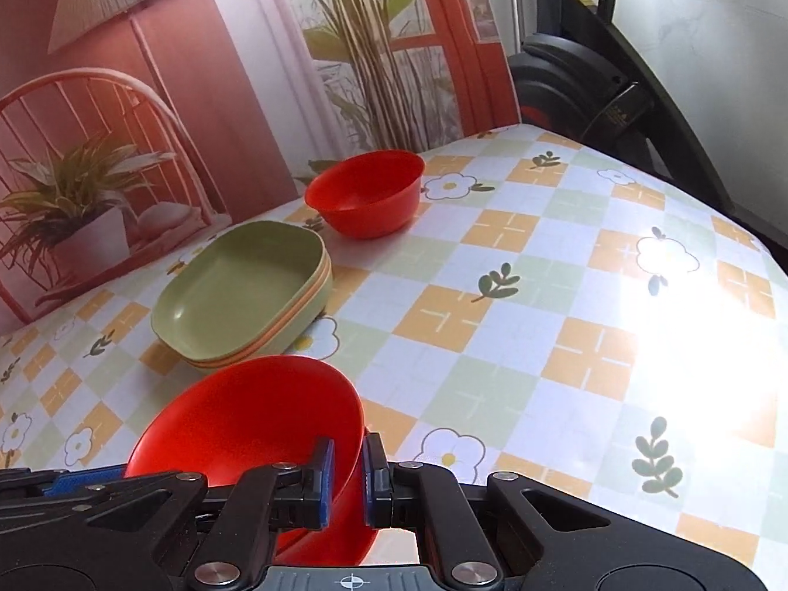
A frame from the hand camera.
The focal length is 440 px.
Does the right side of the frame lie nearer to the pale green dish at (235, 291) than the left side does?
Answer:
No
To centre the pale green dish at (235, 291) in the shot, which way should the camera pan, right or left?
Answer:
Left
